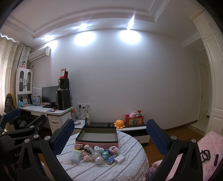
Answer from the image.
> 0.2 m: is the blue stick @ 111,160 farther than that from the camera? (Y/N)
Y
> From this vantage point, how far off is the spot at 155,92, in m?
About 1.68 m from the camera.
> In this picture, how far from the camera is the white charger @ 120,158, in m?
I'd say 0.35 m.
